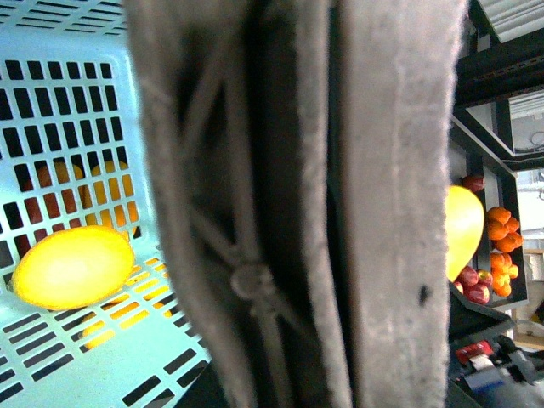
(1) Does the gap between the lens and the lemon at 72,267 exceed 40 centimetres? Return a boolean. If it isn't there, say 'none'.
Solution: False
